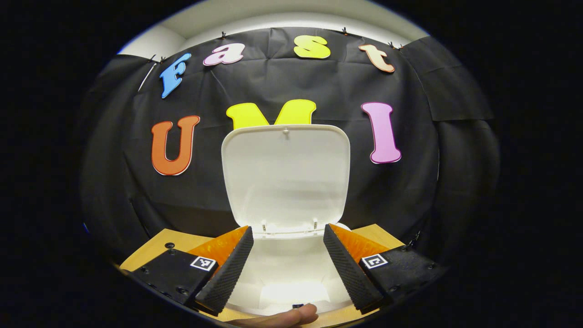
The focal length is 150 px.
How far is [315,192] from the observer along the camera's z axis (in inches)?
8.28

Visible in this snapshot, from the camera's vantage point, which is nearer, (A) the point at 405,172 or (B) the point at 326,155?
(B) the point at 326,155

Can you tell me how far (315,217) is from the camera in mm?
217

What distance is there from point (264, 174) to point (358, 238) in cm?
14.8

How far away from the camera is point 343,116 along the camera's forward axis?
0.497m

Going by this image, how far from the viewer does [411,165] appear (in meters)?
0.503

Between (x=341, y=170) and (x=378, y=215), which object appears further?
(x=378, y=215)

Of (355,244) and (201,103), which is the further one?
(201,103)

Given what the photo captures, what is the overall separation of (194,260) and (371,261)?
11.4 cm

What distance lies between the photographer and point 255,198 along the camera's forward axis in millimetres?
203

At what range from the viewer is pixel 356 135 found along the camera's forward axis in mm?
504

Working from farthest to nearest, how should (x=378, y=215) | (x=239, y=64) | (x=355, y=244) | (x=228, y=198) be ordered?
(x=378, y=215) → (x=239, y=64) → (x=228, y=198) → (x=355, y=244)

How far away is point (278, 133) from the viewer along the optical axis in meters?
0.191

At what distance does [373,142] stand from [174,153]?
818 millimetres

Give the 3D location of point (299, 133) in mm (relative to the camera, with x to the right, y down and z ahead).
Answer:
(14, -54, 194)

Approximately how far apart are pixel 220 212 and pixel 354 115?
2.200ft

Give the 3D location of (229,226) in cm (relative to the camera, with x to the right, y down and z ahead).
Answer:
(-23.9, 26.6, 50.3)

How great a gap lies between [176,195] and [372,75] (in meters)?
1.145

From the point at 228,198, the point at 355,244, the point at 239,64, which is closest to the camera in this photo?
the point at 355,244

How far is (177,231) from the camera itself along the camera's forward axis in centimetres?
49.4

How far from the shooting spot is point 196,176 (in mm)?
482

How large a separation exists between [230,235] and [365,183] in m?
0.581

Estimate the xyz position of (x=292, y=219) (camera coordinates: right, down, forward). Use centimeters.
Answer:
(0.4, 9.2, 21.5)
